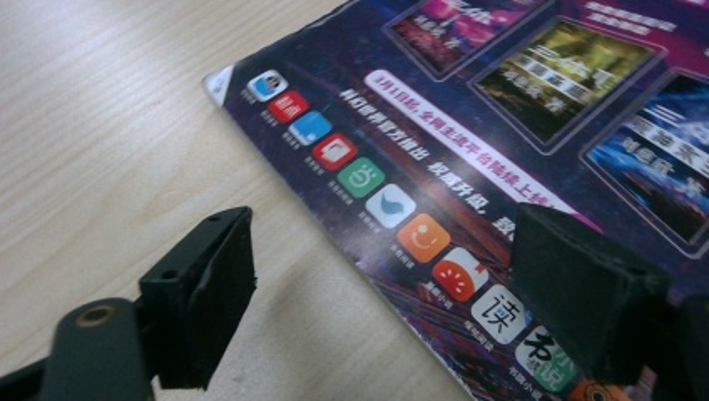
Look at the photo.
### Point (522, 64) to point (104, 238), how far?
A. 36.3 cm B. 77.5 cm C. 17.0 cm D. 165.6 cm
C. 17.0 cm

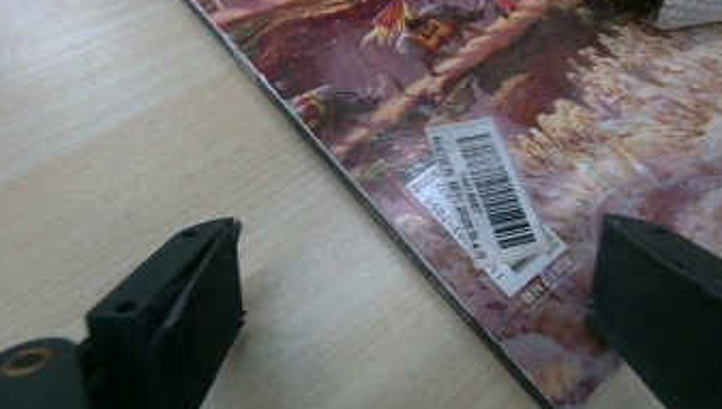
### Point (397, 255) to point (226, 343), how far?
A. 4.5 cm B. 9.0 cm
A. 4.5 cm

